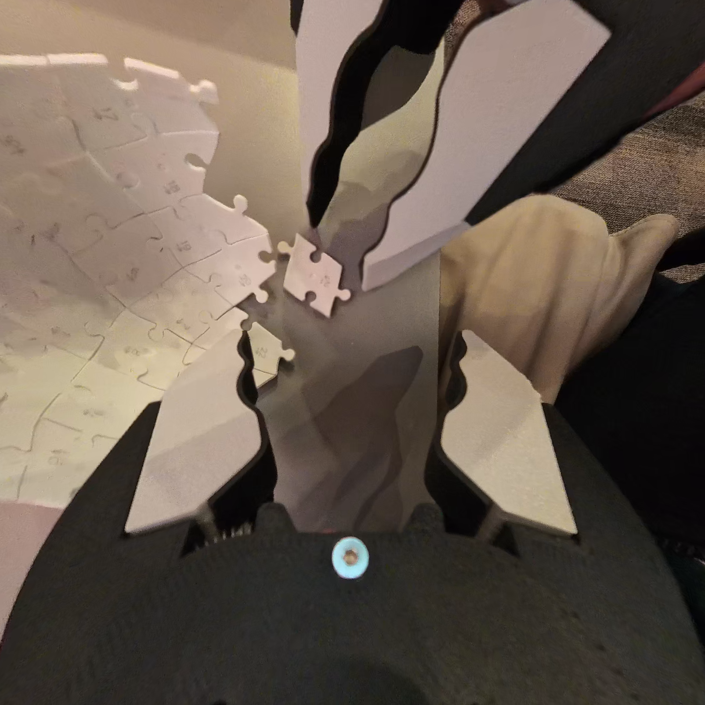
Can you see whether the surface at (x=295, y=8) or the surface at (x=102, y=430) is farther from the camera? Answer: surface at (x=102, y=430)
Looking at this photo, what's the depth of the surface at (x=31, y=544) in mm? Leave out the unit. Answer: 126
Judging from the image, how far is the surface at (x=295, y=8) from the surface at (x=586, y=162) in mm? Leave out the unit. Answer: 90
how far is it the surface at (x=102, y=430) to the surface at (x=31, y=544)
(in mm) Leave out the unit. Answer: 74
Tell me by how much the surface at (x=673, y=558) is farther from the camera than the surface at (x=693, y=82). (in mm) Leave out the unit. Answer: 56
